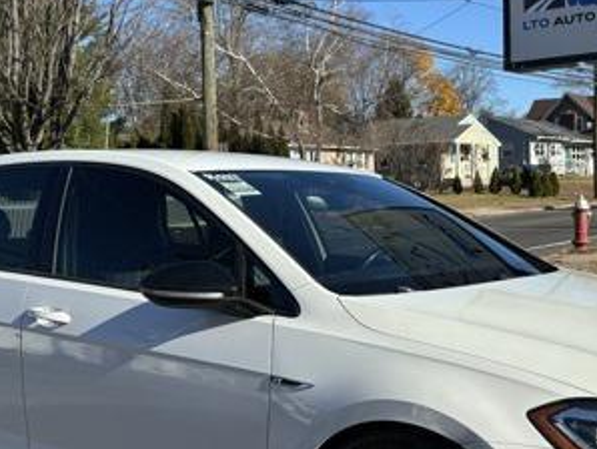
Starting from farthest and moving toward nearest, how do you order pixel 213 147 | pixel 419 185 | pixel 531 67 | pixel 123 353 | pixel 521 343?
1. pixel 419 185
2. pixel 213 147
3. pixel 531 67
4. pixel 123 353
5. pixel 521 343

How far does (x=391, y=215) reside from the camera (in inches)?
180

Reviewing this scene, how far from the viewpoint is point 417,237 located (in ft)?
14.6

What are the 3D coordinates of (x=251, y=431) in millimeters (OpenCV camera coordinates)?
(-155, 688, 3625)

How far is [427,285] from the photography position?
155 inches

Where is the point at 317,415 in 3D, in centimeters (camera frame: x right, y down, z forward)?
(6, 61, 345)

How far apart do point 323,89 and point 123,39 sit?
2630cm

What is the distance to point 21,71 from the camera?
29735 mm

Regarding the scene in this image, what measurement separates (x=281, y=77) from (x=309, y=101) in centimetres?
183

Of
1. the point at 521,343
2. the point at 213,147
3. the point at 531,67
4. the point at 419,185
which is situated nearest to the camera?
the point at 521,343

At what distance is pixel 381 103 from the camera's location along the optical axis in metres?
68.1

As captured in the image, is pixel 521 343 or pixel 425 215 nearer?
pixel 521 343

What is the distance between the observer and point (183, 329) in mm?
3864

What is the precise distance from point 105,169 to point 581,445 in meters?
2.38

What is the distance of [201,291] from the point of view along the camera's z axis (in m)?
3.70

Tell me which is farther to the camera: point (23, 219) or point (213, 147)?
point (213, 147)

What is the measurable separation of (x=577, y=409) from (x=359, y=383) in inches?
26.9

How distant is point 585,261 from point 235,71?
40.7 metres

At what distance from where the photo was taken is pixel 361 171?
5.10 m

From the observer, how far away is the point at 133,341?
13.1 feet

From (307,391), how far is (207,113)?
904 inches

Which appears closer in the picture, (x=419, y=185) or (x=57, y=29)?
(x=57, y=29)

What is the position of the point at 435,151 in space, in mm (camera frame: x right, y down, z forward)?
(8420, -4476, 66809)
